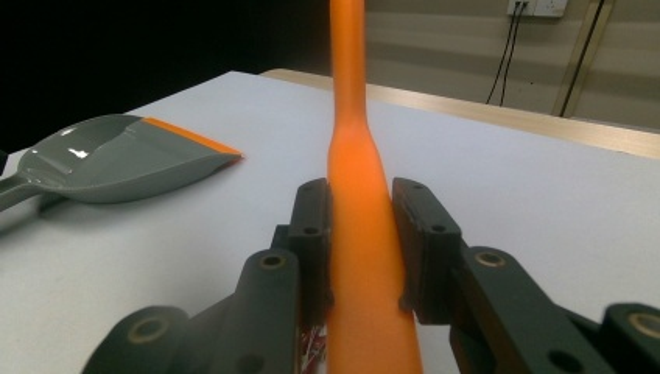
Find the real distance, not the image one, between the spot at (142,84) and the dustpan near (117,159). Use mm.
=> Roughly 577mm
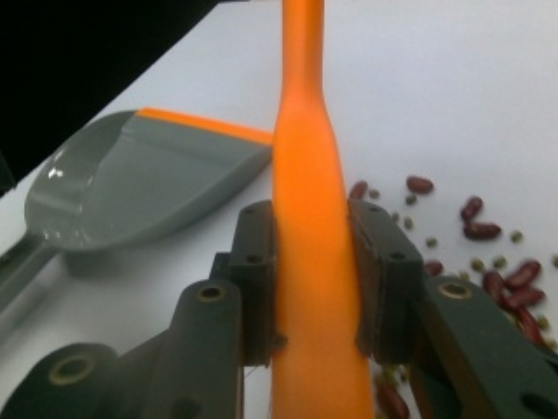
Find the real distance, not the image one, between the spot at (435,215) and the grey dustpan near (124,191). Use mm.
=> Roughly 221mm
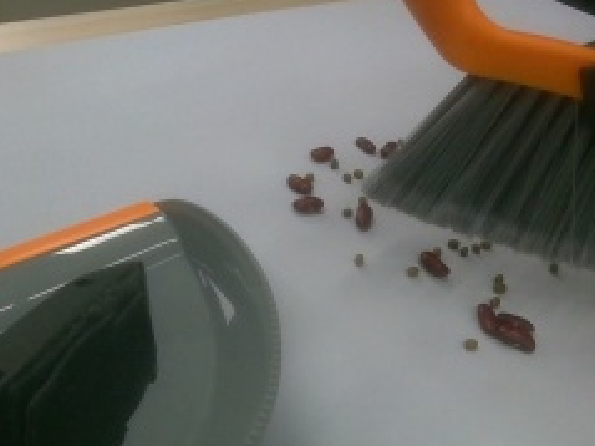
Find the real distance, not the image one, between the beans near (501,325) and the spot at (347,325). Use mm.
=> Roughly 64mm
